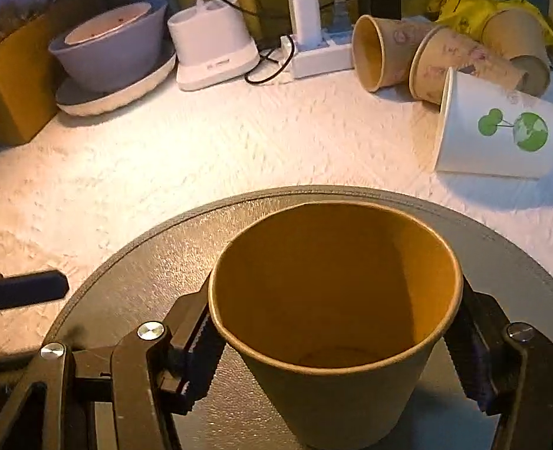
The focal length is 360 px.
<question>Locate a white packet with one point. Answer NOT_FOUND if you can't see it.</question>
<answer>NOT_FOUND</answer>
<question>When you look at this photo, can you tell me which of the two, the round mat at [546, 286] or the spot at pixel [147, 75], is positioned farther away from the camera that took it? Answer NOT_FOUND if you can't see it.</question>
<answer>The spot at pixel [147, 75].</answer>
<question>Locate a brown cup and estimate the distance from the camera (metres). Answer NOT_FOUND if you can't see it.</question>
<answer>[335, 308], 0.14 m</answer>
